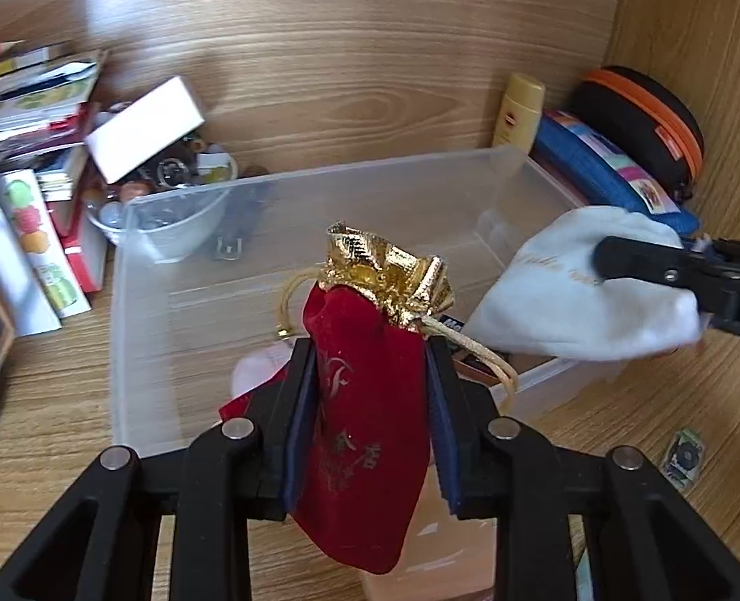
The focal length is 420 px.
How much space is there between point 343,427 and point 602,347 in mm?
113

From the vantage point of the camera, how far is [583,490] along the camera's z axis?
0.066 meters

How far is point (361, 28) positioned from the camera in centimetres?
27.3

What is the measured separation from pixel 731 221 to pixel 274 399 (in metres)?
0.430

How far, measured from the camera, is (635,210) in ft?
0.918

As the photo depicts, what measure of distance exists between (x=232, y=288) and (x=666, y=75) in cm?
45.3

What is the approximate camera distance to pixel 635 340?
13.9 centimetres

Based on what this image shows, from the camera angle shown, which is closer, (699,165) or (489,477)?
(489,477)

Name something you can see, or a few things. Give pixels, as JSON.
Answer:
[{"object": "clear plastic bin", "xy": [184, 308]}]

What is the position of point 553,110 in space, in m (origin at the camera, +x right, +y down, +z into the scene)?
(0.189, -0.189, 0.362)

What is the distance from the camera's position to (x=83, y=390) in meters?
0.195

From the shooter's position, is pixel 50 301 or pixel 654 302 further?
pixel 50 301

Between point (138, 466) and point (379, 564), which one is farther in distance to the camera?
point (379, 564)

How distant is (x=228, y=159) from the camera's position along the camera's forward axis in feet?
0.840

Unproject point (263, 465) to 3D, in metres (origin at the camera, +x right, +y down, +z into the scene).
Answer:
(-0.020, 0.032, 0.075)

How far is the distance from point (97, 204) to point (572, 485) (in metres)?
0.270

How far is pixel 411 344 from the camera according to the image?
11.2 centimetres

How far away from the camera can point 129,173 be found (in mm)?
217
